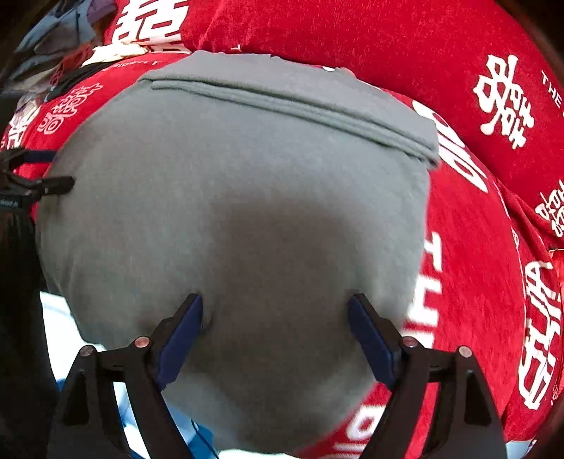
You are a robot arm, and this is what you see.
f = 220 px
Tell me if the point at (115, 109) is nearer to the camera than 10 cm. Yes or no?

No

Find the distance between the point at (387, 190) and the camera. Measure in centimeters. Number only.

14.5

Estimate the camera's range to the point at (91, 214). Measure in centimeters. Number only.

11.9

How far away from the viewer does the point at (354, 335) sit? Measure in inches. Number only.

4.0

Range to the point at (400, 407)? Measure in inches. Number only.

1.6

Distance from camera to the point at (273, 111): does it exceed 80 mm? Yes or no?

Yes

